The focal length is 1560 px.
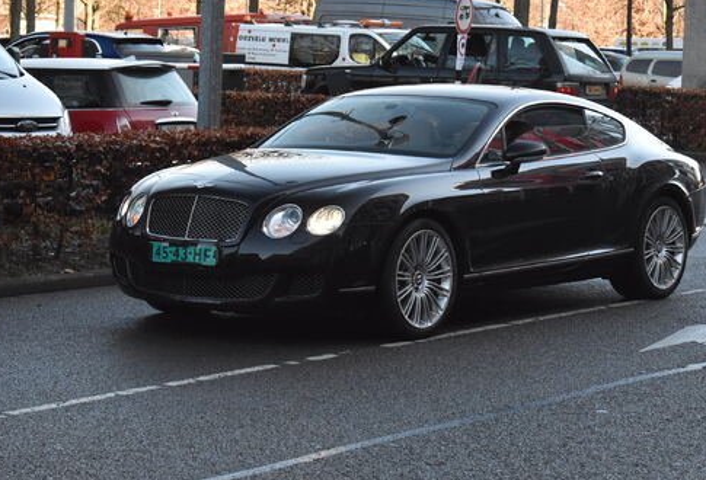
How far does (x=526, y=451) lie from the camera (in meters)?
6.18

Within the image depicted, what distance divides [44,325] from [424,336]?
2.28m

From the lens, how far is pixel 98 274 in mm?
11011

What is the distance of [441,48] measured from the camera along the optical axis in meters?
23.1

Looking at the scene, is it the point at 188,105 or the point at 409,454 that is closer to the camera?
the point at 409,454

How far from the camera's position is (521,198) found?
9.47 meters

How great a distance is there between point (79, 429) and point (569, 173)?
4.39 m

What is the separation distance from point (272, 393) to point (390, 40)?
79.2ft

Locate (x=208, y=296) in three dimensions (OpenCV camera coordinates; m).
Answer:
(-0.78, 0.30, 8.48)

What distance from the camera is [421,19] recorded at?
39.4 m

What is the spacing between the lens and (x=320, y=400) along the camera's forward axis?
23.3 ft

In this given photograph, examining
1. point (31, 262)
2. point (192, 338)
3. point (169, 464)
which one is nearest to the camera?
point (169, 464)

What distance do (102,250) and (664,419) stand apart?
5906mm

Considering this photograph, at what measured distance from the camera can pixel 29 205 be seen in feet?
36.0

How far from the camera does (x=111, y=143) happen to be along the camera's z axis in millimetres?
11683

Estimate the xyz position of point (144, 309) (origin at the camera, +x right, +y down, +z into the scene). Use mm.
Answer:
(-1312, 436, 9858)

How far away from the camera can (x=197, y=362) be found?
7997 millimetres

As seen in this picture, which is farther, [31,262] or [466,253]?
[31,262]

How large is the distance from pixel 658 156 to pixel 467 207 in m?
2.20

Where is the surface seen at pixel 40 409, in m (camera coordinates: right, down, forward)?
(-1.37, 0.74, 6.88)

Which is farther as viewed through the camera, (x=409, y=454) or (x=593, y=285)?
(x=593, y=285)

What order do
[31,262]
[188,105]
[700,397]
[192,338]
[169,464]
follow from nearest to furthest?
[169,464] → [700,397] → [192,338] → [31,262] → [188,105]

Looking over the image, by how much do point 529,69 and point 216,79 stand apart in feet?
28.6
